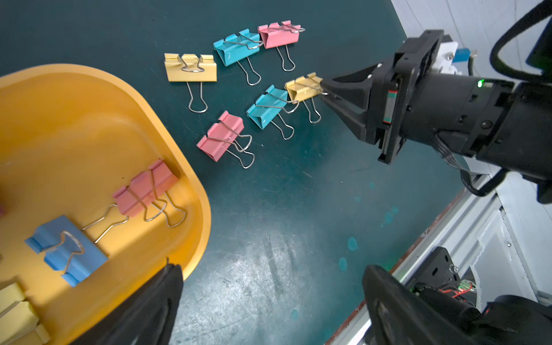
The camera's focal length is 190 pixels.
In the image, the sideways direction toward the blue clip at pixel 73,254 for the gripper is left.
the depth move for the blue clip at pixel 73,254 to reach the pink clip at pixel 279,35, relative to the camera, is farther
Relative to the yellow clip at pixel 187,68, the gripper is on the right.
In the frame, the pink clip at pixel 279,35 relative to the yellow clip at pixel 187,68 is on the right.
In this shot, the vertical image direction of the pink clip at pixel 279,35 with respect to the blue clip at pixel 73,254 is up.
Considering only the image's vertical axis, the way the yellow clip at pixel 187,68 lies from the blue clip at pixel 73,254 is up.
